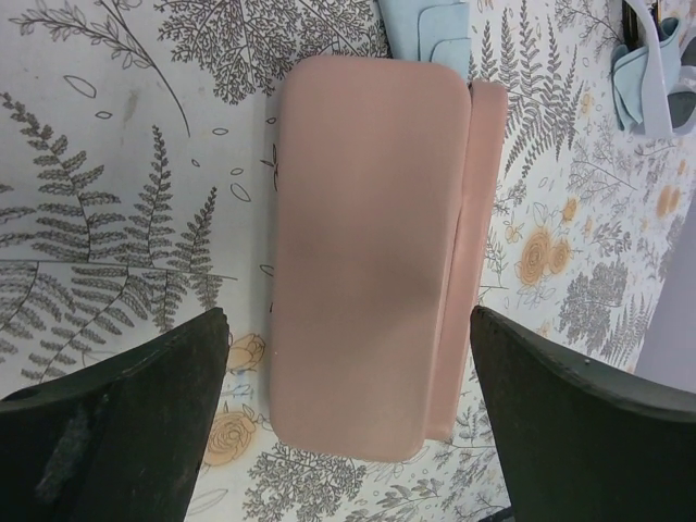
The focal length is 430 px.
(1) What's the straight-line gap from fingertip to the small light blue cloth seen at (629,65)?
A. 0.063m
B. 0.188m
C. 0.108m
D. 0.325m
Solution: D
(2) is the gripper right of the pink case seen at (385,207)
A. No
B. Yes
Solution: A
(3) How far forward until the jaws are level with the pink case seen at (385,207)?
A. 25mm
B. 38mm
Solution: B
